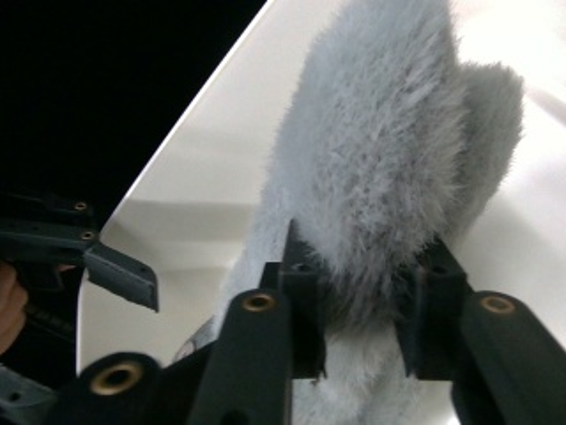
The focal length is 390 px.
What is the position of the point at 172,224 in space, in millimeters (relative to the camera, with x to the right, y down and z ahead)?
(-69, 7, 248)

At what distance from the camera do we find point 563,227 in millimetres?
151

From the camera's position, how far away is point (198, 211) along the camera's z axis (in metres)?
0.247

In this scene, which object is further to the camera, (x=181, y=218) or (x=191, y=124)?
(x=181, y=218)

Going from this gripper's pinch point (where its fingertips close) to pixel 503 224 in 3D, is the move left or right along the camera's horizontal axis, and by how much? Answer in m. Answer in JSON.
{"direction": "right", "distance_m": 0.083}

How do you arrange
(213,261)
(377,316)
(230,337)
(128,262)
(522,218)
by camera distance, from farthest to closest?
(213,261) > (128,262) > (522,218) > (377,316) > (230,337)

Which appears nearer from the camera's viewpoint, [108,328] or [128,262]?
[128,262]

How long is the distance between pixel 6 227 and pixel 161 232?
78mm

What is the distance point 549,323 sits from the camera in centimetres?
14.5

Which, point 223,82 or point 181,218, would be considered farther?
point 181,218

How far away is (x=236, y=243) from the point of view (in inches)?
10.88

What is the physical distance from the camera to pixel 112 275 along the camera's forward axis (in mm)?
196

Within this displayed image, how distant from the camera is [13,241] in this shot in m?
0.199

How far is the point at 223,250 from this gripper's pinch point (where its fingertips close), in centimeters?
17.9

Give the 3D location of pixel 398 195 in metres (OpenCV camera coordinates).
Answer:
(0.025, -0.004, 0.081)

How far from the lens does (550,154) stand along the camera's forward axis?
0.534 ft

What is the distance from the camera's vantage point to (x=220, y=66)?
193 mm

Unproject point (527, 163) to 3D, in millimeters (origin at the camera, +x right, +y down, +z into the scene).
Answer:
(114, -23, 169)

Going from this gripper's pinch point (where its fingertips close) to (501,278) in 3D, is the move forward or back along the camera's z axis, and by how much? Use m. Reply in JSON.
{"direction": "forward", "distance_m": 0.051}

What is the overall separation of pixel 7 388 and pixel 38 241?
75 millimetres

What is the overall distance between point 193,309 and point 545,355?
0.814 ft

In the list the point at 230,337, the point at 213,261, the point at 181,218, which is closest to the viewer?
the point at 230,337

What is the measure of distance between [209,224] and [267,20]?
0.427 ft

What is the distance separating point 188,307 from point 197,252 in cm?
3.9

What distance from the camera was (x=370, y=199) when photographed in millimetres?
82

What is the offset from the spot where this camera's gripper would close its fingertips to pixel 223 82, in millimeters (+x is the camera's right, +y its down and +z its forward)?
(-48, -74, 85)

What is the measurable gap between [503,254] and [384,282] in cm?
11.1
